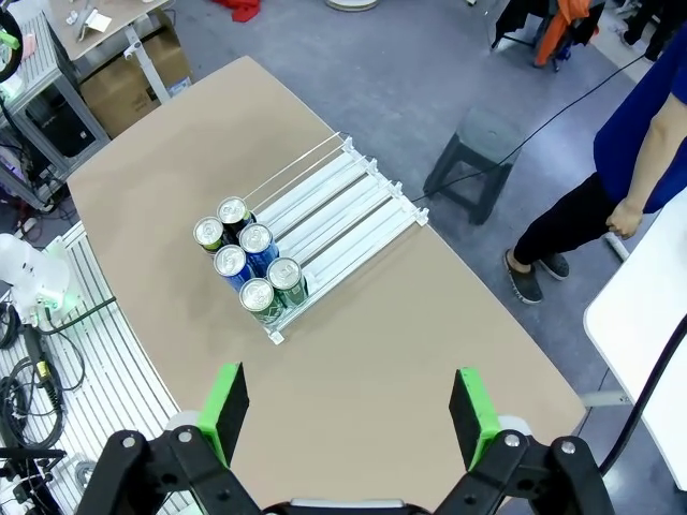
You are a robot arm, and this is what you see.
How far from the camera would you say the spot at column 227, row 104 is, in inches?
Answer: 34.4 inches
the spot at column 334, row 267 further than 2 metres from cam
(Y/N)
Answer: N
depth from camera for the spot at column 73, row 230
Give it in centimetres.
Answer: 91.3 centimetres
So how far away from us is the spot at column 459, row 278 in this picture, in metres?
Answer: 0.722 metres
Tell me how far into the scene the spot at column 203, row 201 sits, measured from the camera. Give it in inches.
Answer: 31.0 inches
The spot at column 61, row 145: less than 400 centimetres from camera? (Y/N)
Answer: Y
